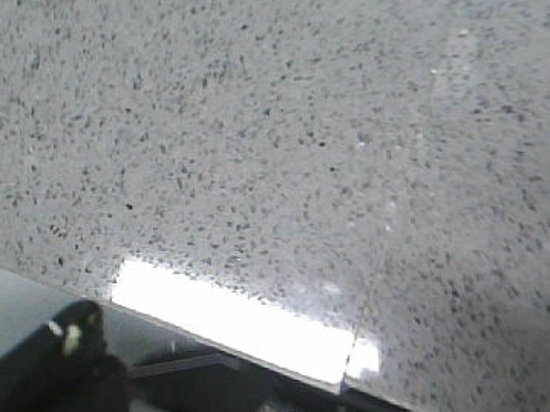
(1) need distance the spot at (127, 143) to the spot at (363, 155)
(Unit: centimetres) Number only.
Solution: 9.7
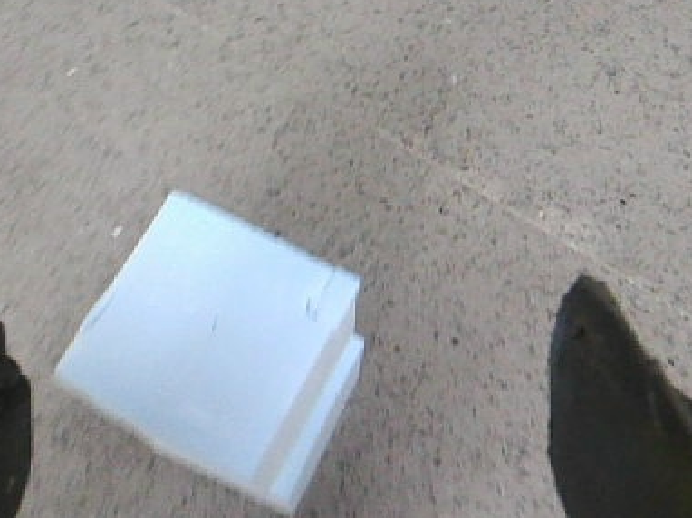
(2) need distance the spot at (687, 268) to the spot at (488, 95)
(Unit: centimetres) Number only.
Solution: 11.0
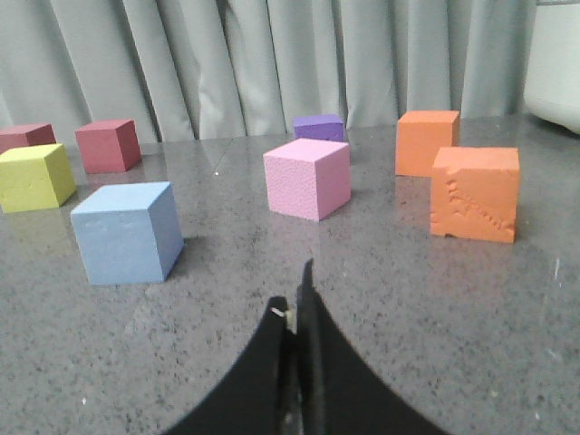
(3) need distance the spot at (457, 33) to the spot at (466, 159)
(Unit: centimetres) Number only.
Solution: 42.8
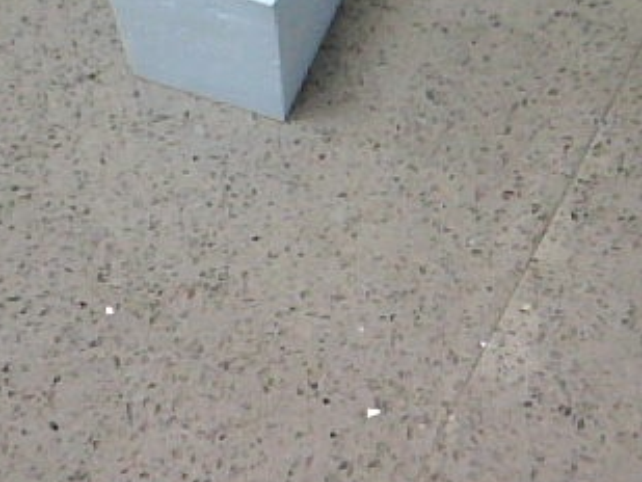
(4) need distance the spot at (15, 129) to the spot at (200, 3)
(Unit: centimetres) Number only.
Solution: 8.7
